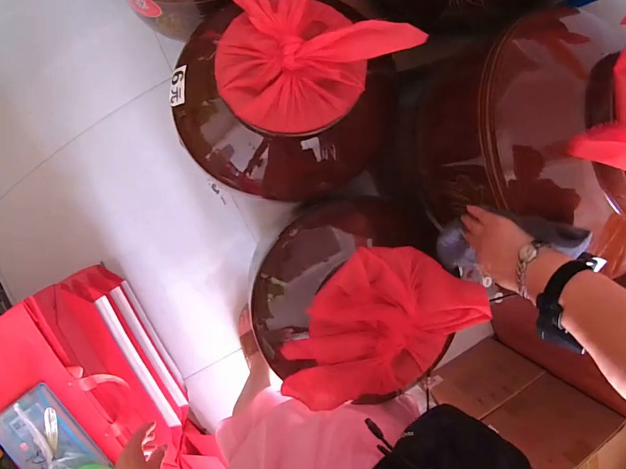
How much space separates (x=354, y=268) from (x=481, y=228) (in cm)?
20.3

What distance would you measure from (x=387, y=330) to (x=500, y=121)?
0.50 metres

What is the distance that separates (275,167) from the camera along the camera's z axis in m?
0.82

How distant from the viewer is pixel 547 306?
1.175 feet

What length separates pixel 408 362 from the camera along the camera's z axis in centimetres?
63.3

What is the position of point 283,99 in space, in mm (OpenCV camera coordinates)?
(-46, -202, 577)

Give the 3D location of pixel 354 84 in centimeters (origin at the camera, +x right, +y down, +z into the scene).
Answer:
(5.9, -23.4, 59.0)

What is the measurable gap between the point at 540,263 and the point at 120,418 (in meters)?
0.85

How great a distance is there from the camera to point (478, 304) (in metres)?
0.61

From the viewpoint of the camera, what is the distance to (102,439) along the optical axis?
2.333 feet

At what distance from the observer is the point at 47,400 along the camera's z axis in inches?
26.22

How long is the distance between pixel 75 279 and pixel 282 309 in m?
0.55

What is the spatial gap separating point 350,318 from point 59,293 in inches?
25.95

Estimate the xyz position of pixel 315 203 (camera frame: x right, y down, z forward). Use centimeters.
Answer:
(0.4, -6.1, 79.3)

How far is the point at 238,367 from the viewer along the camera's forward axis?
1.17m

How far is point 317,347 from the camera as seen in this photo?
59.5cm

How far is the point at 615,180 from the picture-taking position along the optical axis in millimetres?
366
